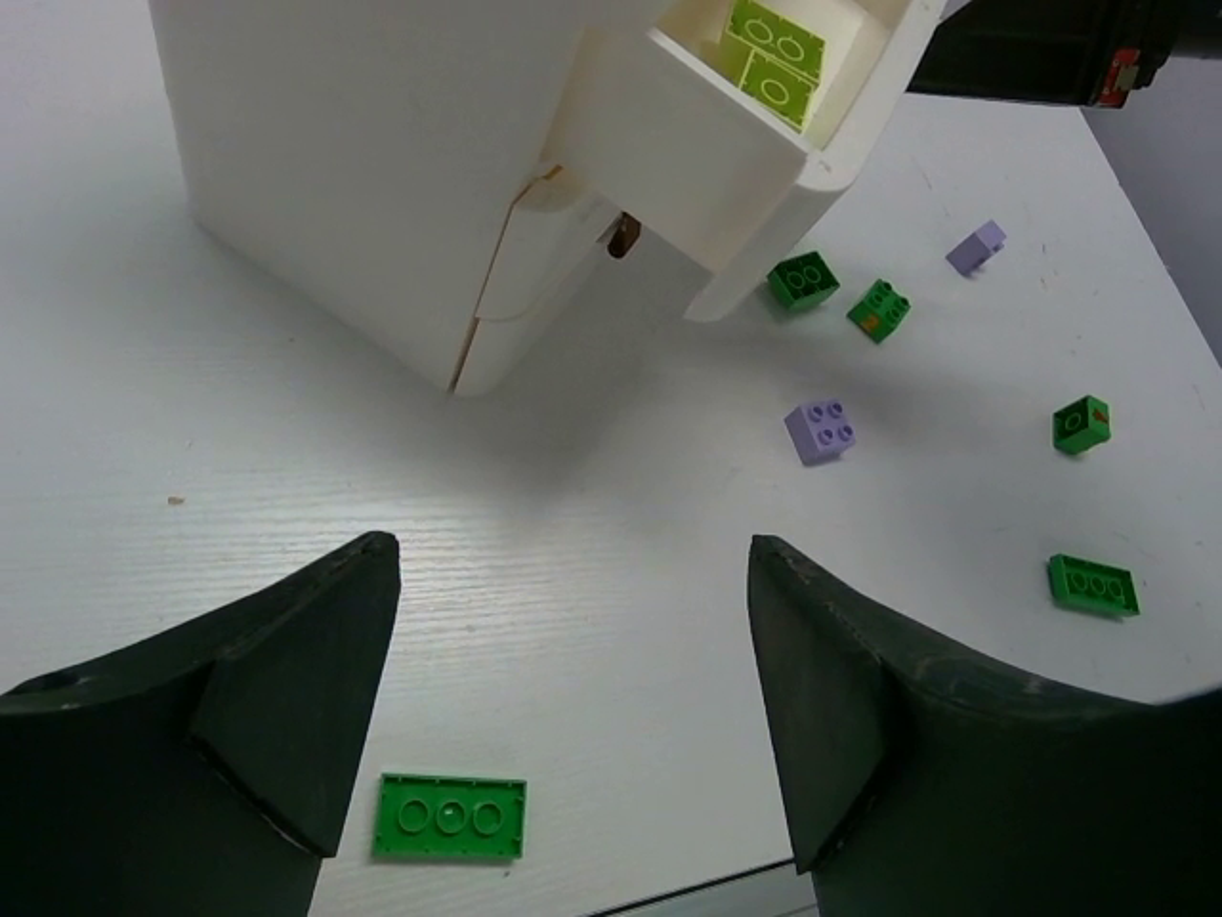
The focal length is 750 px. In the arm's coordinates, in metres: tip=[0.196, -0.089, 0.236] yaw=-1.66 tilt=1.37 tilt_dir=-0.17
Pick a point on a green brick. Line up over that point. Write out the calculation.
Green brick: pixel (430, 816)
Going straight down, the gripper lands at: (407, 712)
Offset right in the picture ~ 0.014 m
Offset up in the picture ~ -0.044 m
Picture right, in the arm's axes = (cos(yaw), sin(yaw)) = (cos(-1.66), sin(-1.66)) = (-0.089, -0.996)
Picture up, in the arm's axes = (-sin(yaw), cos(yaw)) = (0.996, -0.089)
Move = offset right * picture right + offset up * picture up = 0.014 * (-0.089, -0.996) + (-0.044) * (0.996, -0.089) = (-0.045, -0.010) m
New position = tip + move = (0.196, -0.089) + (-0.045, -0.010) = (0.151, -0.099) m
Length of the move = sqrt((-0.045)**2 + (-0.010)**2) = 0.046 m
Already lined up (within 0.02 m)? 0.046 >= 0.02, so no
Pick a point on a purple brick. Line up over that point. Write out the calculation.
Purple brick: pixel (821, 430)
Going straight down, the gripper lands at: (407, 712)
Offset right in the picture ~ 0.227 m
Offset up in the picture ~ 0.175 m
Picture right, in the arm's axes = (cos(yaw), sin(yaw)) = (cos(-1.66), sin(-1.66)) = (-0.089, -0.996)
Picture up, in the arm's axes = (-sin(yaw), cos(yaw)) = (0.996, -0.089)
Move = offset right * picture right + offset up * picture up = 0.227 * (-0.089, -0.996) + 0.175 * (0.996, -0.089) = (0.154, -0.242) m
New position = tip + move = (0.196, -0.089) + (0.154, -0.242) = (0.350, -0.331) m
Length of the move = sqrt(0.154**2 + (-0.242)**2) = 0.287 m
Already lined up (within 0.02 m)? 0.287 >= 0.02, so no
